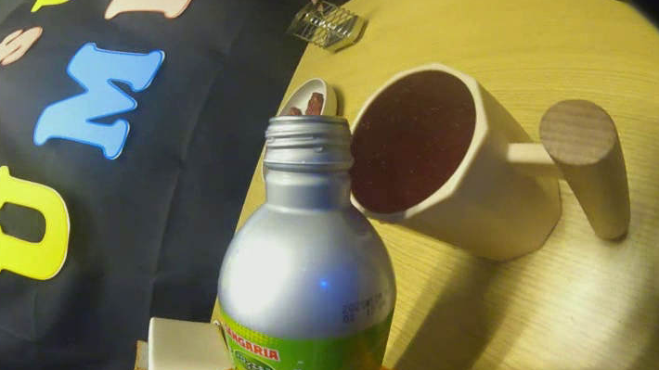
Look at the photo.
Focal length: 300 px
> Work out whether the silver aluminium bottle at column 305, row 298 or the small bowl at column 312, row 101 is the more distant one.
small bowl
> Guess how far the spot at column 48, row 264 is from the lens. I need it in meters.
0.502
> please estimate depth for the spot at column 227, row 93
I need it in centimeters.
71.7
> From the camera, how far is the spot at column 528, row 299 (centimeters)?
13.8
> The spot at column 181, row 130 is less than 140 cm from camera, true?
Yes
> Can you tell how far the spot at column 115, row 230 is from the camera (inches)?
23.3
